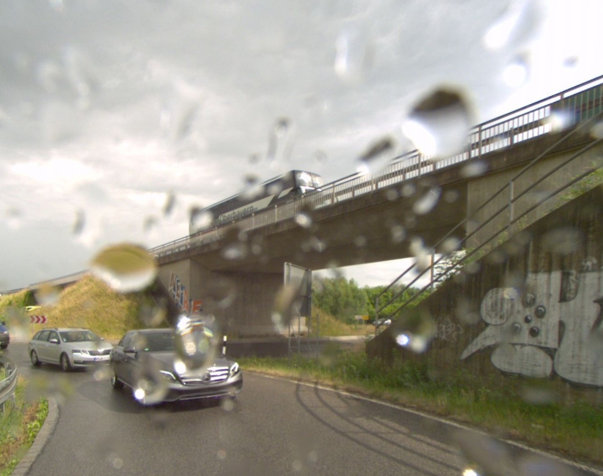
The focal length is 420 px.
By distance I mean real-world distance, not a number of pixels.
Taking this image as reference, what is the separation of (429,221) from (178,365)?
12.8 m

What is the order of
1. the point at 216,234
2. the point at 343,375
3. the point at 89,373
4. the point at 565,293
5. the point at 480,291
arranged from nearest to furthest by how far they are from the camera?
the point at 565,293, the point at 480,291, the point at 343,375, the point at 89,373, the point at 216,234

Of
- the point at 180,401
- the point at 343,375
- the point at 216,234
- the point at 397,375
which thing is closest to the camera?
the point at 180,401

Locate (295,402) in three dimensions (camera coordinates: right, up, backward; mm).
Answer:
(-128, -3225, -7927)

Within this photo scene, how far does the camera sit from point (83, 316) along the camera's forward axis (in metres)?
28.8

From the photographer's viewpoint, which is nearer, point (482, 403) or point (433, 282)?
point (482, 403)

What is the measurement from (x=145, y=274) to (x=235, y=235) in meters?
9.83

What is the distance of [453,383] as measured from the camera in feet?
29.9

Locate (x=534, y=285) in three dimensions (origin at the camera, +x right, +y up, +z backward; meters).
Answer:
(3.97, -0.90, -8.03)

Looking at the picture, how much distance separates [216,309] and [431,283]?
23.6m

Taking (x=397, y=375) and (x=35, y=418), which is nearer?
(x=35, y=418)

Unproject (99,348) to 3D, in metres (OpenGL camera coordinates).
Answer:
(-6.76, -3.55, -12.74)

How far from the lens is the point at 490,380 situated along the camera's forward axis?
8374 mm

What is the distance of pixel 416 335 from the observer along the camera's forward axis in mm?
10262

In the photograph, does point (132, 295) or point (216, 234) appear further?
point (132, 295)

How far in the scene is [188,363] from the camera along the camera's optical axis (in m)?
7.11

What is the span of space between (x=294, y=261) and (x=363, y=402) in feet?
63.8

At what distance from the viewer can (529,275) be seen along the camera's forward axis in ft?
26.8

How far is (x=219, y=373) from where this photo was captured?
275 inches

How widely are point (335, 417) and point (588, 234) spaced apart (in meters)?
4.83

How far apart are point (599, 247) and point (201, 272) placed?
88.3 feet

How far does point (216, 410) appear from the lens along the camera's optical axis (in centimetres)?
709

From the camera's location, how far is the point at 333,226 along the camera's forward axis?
20413mm
